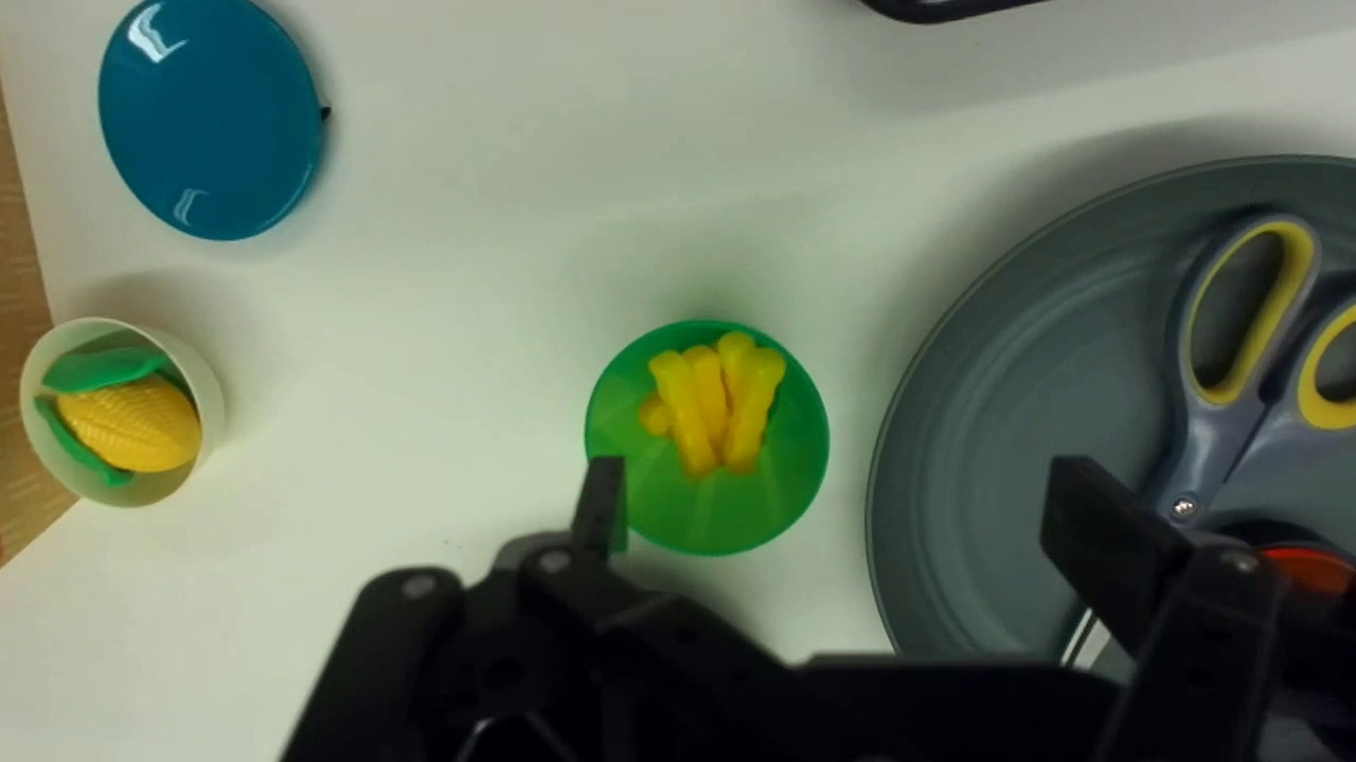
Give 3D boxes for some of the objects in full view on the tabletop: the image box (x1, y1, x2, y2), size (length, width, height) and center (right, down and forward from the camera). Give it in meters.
- white cup: [19, 316, 226, 507]; [0.075, 0.074, 0.041]; [-0.225, 0.009, 0.333] m

